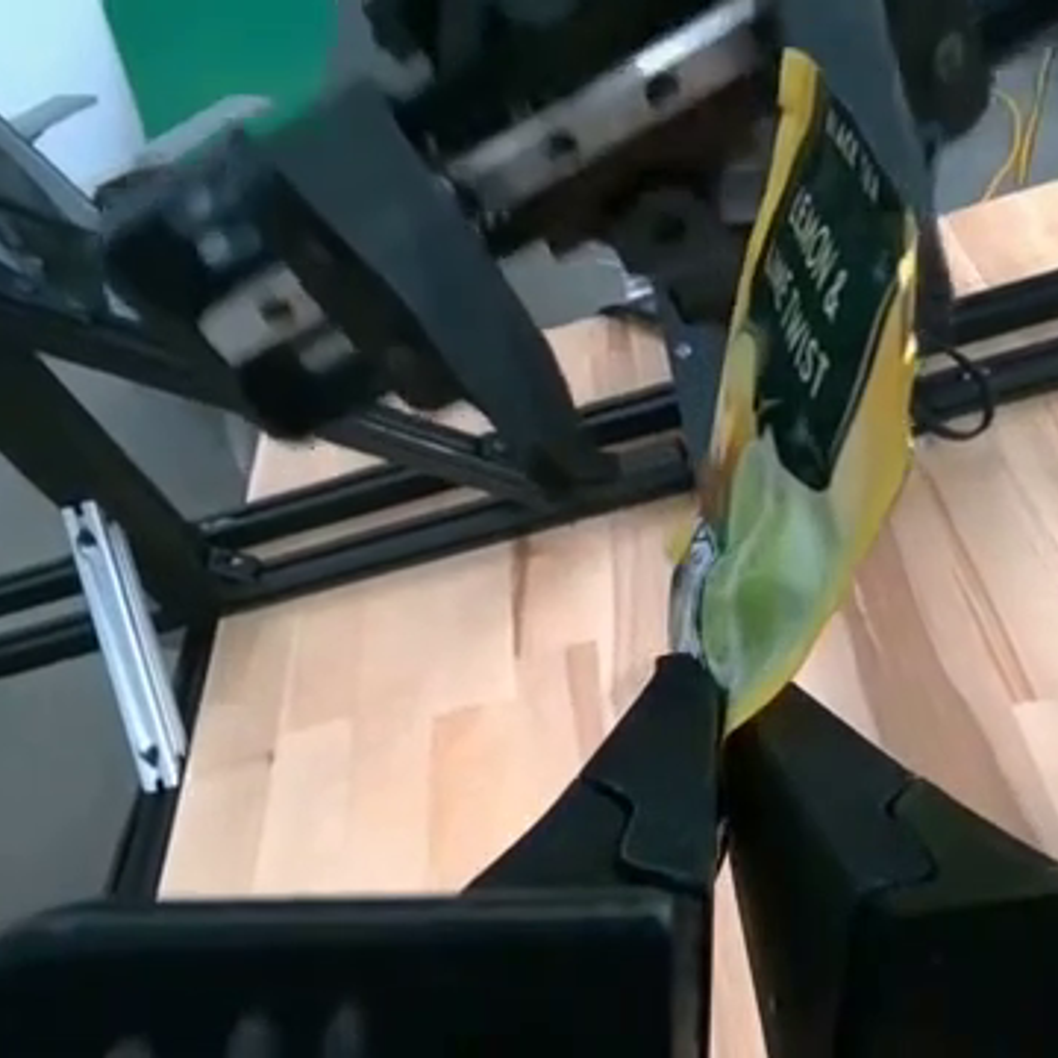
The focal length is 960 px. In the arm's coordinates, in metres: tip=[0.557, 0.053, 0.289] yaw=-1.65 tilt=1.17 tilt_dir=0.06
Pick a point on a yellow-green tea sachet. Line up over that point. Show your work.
Yellow-green tea sachet: at (803, 354)
Spot straight below the gripper: (725, 692)
Error right in the picture ~ 0.017 m
Error up in the picture ~ 0.015 m
Picture right, in the arm's axes = (cos(yaw), sin(yaw)) = (cos(-1.65), sin(-1.65)) = (-0.079, -0.997)
Picture up, in the arm's axes = (-sin(yaw), cos(yaw)) = (0.997, -0.079)
Move = error right * picture right + error up * picture up = 0.017 * (-0.079, -0.997) + 0.015 * (0.997, -0.079) = (0.014, -0.018) m
New position = tip + move = (0.557, 0.053) + (0.014, -0.018) = (0.571, 0.035) m
Distance to move = sqrt(0.014**2 + (-0.018)**2) = 0.023 m
Lined up already (within 0.02 m)? 0.023 >= 0.02, so no
